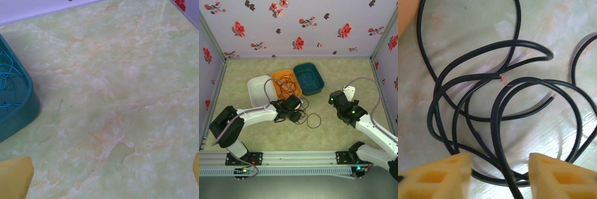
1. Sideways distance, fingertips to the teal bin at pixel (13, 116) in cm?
Left 14.0 centimetres
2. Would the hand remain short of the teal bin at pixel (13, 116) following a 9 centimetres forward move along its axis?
Yes
